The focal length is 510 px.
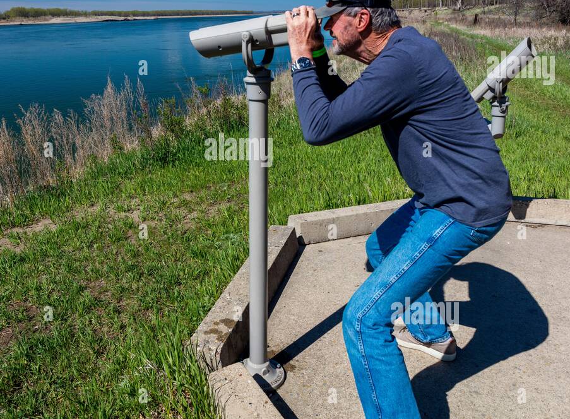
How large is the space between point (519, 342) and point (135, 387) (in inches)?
81.4

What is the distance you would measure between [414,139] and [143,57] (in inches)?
1198

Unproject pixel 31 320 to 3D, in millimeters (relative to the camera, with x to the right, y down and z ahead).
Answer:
(-1817, 799, 3560)

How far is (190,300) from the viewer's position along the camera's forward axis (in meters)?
3.44

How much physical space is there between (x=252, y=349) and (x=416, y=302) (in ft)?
2.93

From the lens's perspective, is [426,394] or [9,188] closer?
[426,394]

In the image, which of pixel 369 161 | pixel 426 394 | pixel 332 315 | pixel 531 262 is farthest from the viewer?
pixel 369 161

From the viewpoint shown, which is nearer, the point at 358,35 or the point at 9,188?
the point at 358,35

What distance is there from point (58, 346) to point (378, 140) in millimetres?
5428

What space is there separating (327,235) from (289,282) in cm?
75

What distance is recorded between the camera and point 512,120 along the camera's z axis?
26.9 feet

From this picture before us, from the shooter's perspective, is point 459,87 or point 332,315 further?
point 332,315

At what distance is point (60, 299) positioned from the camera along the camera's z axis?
3.73 m

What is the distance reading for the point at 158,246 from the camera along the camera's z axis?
179 inches

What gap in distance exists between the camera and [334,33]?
86.3 inches

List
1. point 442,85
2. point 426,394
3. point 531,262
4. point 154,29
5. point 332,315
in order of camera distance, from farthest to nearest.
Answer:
point 154,29, point 531,262, point 332,315, point 426,394, point 442,85

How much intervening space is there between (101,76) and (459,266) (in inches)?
842

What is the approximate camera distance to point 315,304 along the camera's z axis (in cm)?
333

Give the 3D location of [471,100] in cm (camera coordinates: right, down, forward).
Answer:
(74, -44, 209)

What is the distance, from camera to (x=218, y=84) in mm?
11518

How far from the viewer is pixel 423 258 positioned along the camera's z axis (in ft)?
6.82

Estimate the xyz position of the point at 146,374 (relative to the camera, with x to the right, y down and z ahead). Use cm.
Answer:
(-71, 84, 260)

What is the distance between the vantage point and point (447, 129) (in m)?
2.05
